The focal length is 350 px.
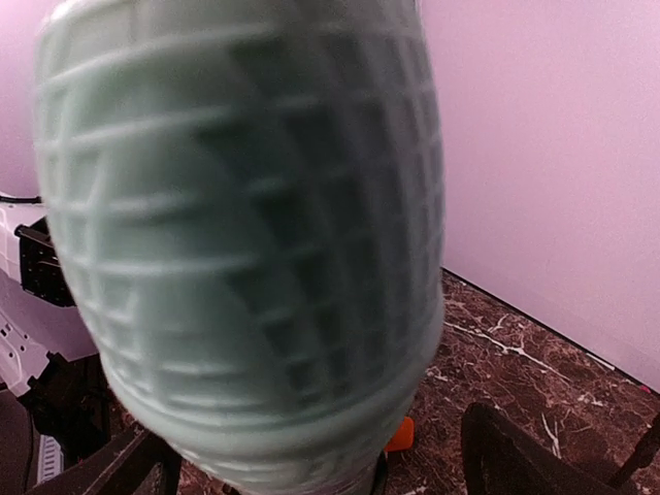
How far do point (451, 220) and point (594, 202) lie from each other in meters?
0.33

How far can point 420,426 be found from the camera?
1.333ft

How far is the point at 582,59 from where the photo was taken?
36.7 centimetres

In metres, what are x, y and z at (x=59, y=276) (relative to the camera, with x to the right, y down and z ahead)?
(-0.197, 0.021, 0.216)

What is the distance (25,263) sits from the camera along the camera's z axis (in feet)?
0.70

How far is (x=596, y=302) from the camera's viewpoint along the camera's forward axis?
1.498 ft

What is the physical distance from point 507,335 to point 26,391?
0.71m

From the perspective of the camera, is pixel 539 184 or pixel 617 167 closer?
pixel 617 167

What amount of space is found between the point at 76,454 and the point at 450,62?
903mm

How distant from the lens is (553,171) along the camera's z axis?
1.572ft

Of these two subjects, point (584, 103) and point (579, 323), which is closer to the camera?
point (584, 103)

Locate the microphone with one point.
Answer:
[237,237]

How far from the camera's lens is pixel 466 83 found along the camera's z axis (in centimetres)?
57.6

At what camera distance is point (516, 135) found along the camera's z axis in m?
0.52

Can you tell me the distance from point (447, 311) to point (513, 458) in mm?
586

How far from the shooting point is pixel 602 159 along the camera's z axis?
39.4cm

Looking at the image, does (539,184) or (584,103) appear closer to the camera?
(584,103)

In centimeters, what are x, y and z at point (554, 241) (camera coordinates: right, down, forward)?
(39.9, -1.1, 51.3)
